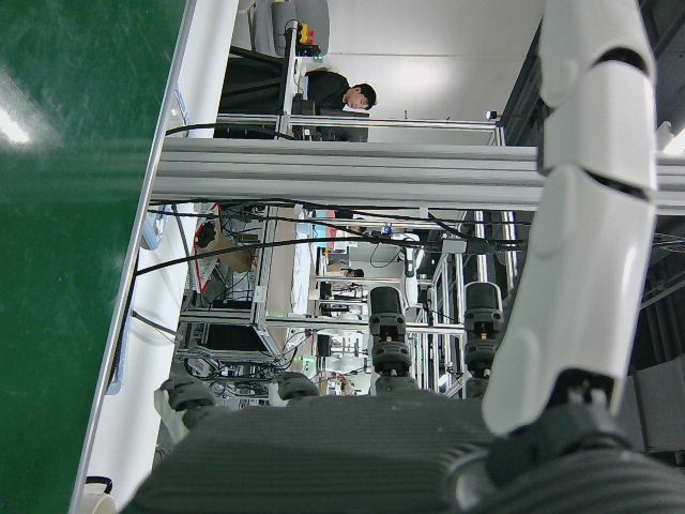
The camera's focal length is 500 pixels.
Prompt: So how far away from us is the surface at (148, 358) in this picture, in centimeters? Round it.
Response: About 102 cm.

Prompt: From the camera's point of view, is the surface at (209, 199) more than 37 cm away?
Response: Yes

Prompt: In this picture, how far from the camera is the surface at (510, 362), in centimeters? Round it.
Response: Looks like 16 cm.

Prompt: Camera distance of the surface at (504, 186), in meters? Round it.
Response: Approximately 0.50 m.

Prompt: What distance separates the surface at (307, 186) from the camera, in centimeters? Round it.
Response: 51 cm, roughly.

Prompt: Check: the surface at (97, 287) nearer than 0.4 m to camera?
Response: Yes

